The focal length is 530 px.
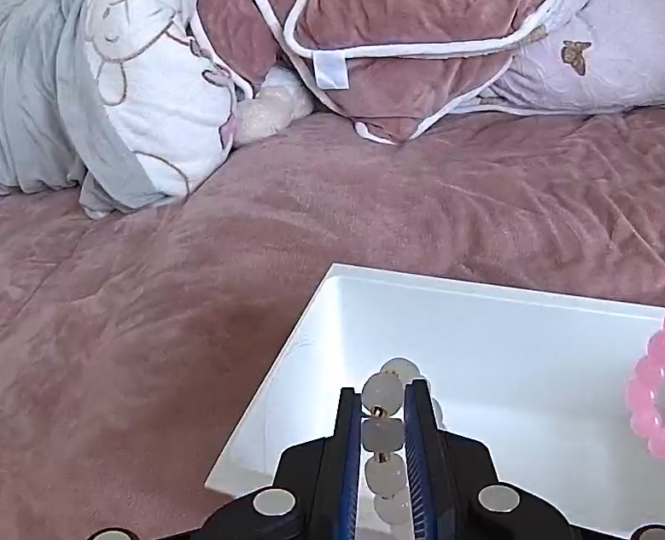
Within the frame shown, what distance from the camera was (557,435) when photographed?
33.3cm

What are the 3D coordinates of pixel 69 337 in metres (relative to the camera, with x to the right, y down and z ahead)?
(-0.251, 0.063, 0.451)

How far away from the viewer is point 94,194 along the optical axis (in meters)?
0.71

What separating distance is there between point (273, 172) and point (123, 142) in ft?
0.68

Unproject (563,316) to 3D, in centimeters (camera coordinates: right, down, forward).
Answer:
(14.3, 2.9, 30.3)

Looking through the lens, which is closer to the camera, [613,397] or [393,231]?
[613,397]

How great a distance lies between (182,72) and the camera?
61.3cm

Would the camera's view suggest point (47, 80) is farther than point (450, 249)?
Yes

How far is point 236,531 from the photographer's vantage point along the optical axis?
72 millimetres

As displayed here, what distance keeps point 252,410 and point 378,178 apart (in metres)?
0.47

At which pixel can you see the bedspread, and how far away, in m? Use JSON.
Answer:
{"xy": [25, 363], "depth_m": 0.425}

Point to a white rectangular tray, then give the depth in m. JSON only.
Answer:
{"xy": [547, 312], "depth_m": 0.305}

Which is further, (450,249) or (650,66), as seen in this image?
(650,66)

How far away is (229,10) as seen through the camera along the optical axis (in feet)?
2.47

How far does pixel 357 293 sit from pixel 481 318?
83 millimetres

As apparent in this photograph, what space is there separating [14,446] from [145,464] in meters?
0.13

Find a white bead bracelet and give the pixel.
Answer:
(385,435)

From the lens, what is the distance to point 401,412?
126 mm

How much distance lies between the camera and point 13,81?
0.72 m

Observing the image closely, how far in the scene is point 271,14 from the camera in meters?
0.75
